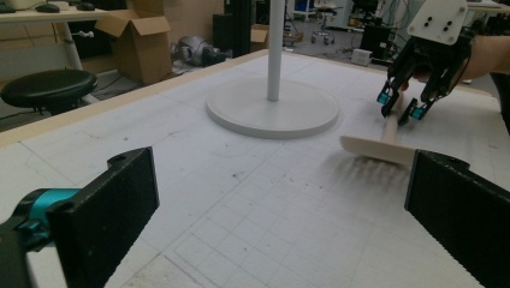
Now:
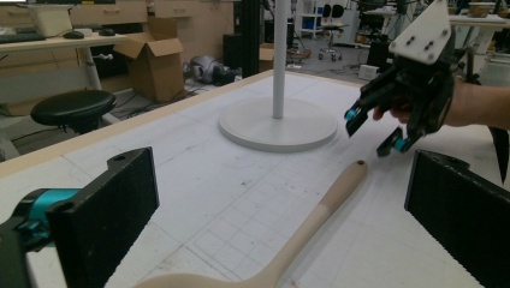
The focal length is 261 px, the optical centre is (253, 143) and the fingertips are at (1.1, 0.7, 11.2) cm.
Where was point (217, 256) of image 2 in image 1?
[202, 267]
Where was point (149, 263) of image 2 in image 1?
[117, 278]
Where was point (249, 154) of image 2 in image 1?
[241, 140]
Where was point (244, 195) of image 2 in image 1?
[236, 189]
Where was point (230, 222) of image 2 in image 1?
[218, 223]
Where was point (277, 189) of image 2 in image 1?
[273, 181]
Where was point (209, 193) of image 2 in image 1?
[194, 187]
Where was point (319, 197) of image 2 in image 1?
[322, 191]
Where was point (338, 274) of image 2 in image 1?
out of view
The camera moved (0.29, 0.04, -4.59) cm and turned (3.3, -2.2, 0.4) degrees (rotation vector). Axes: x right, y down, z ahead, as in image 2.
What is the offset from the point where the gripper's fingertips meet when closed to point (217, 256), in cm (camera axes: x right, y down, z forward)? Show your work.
Same point in image 1: (202, 267)
Lens distortion: small
With the camera's turn undone = (202, 267) rotated by (-3.3, 2.2, -0.4) degrees = (212, 285)
Shift in y = 285 - 256 = 29 px
Pixels from centre = 285 - 143 = 142 px
Depth = (focal length * move down - pixels from centre * move ahead) / shift = (261 * 0.04 - 142 * (-4.59)) / 29 = (10.44 - (-651.78)) / 29 = 662.22 / 29 = 22.8 cm
Right of the camera = (x - centre x) * depth / focal length = (217 - 253) * 22.8 / 261 = -3.1 cm
Down from the camera = (y - centre y) * depth / focal length = (256 - 143) * 22.8 / 261 = 9.9 cm
Offset = (right, down, depth) - fingertips = (-3.1, 9.9, 22.8) - (1.1, 0.7, 11.2) = (-4.2, 9.2, 11.6) cm
If I closed now, would that point be between the fingertips? no
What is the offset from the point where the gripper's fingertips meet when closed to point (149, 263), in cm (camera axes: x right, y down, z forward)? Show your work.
Same point in image 1: (117, 278)
Lens distortion: small
With the camera's turn undone = (117, 278) rotated by (-3.3, 2.2, -0.4) degrees = (126, 296)
Shift in y = 296 - 263 = 33 px
Pixels from centre = 296 - 143 = 153 px
Depth = (focal length * move down - pixels from centre * move ahead) / shift = (261 * 0.04 - 153 * (-4.59)) / 33 = (10.44 - (-702.27)) / 33 = 712.71 / 33 = 21.6 cm
Right of the camera ≈ -8.7 cm
Down from the camera ≈ 10.1 cm
Offset = (right, down, depth) - fingertips = (-8.7, 10.1, 21.6) - (1.1, 0.7, 11.2) = (-9.8, 9.4, 10.4) cm
If I closed now, would that point be between the fingertips? no
